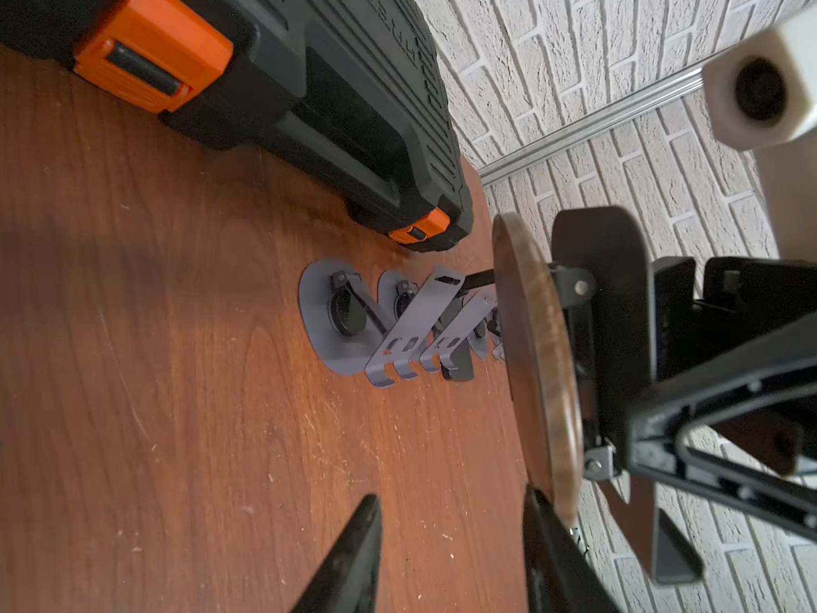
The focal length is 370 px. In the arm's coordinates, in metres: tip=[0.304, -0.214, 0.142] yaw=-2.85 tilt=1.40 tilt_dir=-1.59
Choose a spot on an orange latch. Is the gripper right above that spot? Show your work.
Orange latch: at (153, 54)
Going straight down, the gripper lands at: (456, 502)
Offset right in the image ≈ -0.109 m
Offset up in the image ≈ 0.140 m
Image right, in the arm's axes = (cos(yaw), sin(yaw)) = (cos(-2.85), sin(-2.85)) = (-0.958, -0.287)
Image up, in the arm's axes = (-sin(yaw), cos(yaw)) = (0.287, -0.958)
Move = offset right · image right + offset up · image up = -0.109 · (-0.958, -0.287) + 0.140 · (0.287, -0.958) = (0.145, -0.103) m
Target = tip + move = (0.304, -0.214) + (0.145, -0.103) = (0.449, -0.317) m
Distance to move = √(0.145² + (-0.103)²) = 0.178 m
Lined up (within 0.02 m)? 0.178 ≥ 0.02, so no
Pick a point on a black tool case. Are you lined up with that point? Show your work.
Black tool case: at (326, 89)
Going straight down, the gripper lands at: (456, 502)
Offset right in the image ≈ -0.052 m
Offset up in the image ≈ 0.222 m
Image right, in the arm's axes = (cos(yaw), sin(yaw)) = (cos(-2.85), sin(-2.85)) = (-0.958, -0.287)
Image up, in the arm's axes = (-sin(yaw), cos(yaw)) = (0.287, -0.958)
Move = offset right · image right + offset up · image up = -0.052 · (-0.958, -0.287) + 0.222 · (0.287, -0.958) = (0.114, -0.198) m
Target = tip + move = (0.304, -0.214) + (0.114, -0.198) = (0.418, -0.412) m
Distance to move = √(0.114² + (-0.198)²) = 0.228 m
Lined up (within 0.02 m)? 0.228 ≥ 0.02, so no
